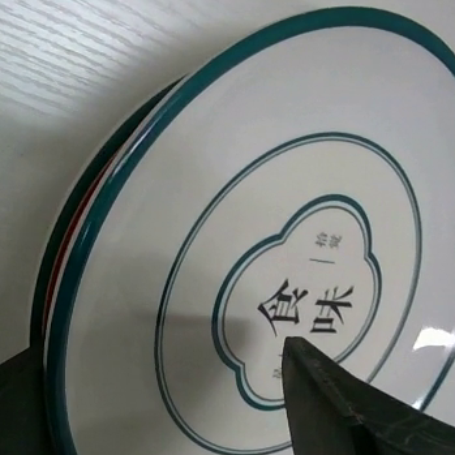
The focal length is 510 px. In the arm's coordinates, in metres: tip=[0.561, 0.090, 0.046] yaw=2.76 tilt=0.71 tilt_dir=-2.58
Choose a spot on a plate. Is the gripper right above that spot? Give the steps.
Plate: pixel (305, 192)
Where the gripper would land: (174, 346)
Gap right in the picture: about 0.045 m
Gap up in the picture: about 0.042 m
Picture right, in the arm's axes = (cos(yaw), sin(yaw)) = (cos(2.76), sin(2.76)) = (-0.928, 0.372)
Picture up, in the arm's axes = (-sin(yaw), cos(yaw)) = (-0.372, -0.928)
Move = gap right * picture right + gap up * picture up = 0.045 * (-0.928, 0.372) + 0.042 * (-0.372, -0.928) = (-0.057, -0.022) m
Goal = tip + move = (0.561, 0.090) + (-0.057, -0.022) = (0.504, 0.068) m
Distance to move = sqrt((-0.057)^2 + (-0.022)^2) = 0.061 m
Lined up (within 0.02 m)? 0.061 >= 0.02, so no
